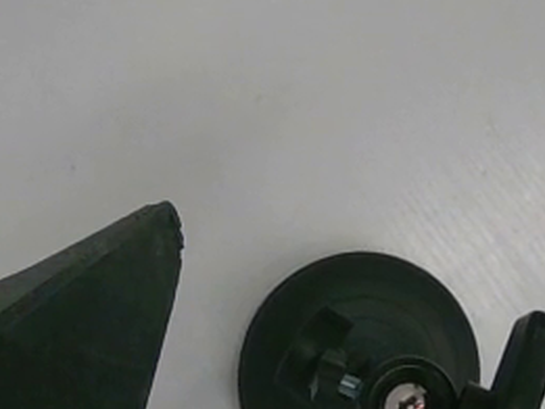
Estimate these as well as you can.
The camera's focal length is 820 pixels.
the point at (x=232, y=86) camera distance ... 42 cm
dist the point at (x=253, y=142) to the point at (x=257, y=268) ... 6 cm
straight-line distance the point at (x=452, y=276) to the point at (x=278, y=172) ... 10 cm
